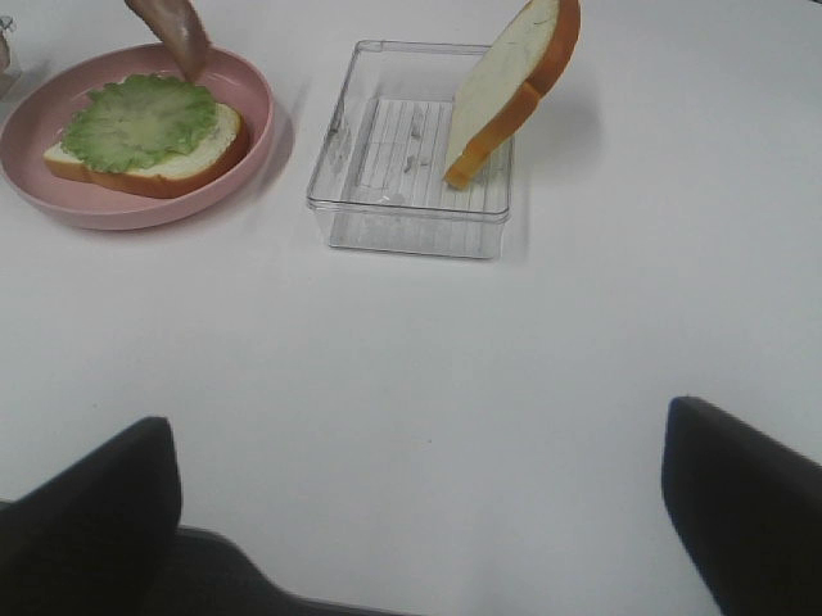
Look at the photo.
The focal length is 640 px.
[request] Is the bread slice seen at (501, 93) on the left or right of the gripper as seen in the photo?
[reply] Right
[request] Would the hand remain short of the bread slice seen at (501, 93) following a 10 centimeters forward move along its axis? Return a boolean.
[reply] True
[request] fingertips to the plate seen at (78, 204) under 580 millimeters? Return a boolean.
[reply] True
